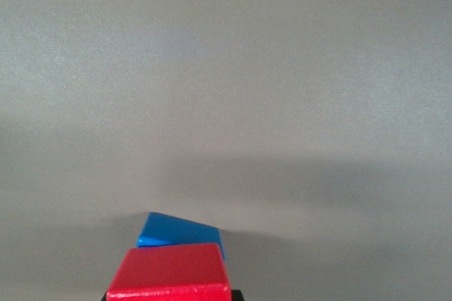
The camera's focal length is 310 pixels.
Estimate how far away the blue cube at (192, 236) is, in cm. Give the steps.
True size ≈ 5.3 cm
Endpoints: (142, 229), (221, 240)
Size in the image = √((221 - 142)² + (240 - 229)²) = 80 px
Depth = focal length · true size / size in the image = 310 · 5.3 / 80 = 20.5 cm
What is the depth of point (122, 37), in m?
0.190
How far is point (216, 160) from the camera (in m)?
0.207
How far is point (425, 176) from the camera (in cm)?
20.9
